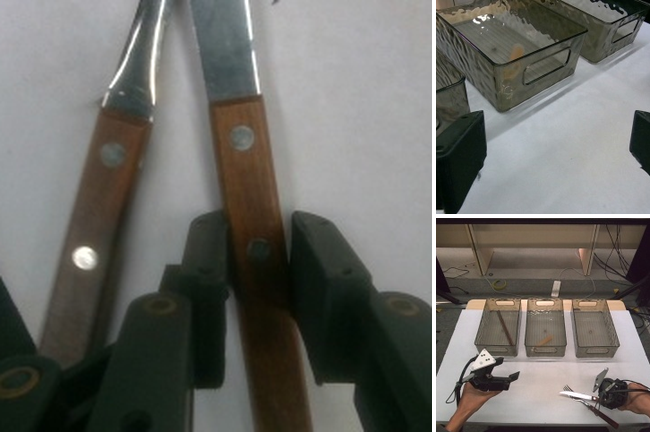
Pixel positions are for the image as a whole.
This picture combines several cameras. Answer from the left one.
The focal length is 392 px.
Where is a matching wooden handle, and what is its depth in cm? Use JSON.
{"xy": [94, 234], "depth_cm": 10.5}
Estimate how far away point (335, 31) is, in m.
0.103
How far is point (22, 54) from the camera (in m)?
0.100
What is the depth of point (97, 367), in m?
0.065
